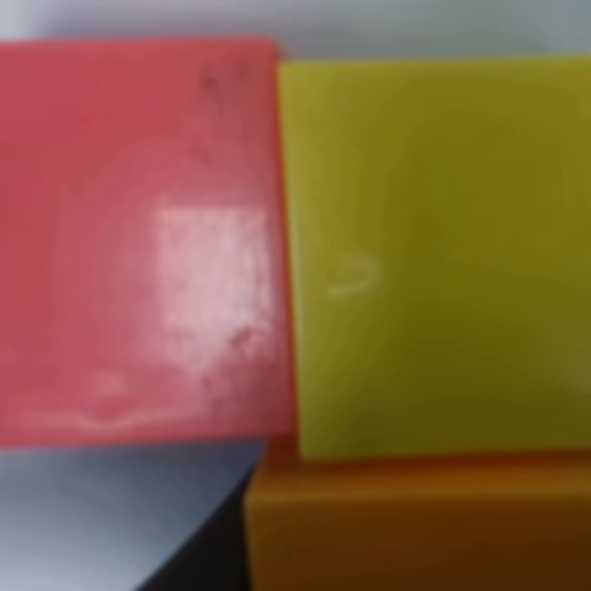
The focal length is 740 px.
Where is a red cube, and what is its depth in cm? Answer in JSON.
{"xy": [142, 234], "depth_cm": 9.1}
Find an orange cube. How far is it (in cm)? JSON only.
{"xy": [437, 522], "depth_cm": 8.6}
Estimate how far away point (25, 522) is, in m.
0.123
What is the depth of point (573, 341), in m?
0.085
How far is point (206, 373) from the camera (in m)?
0.094
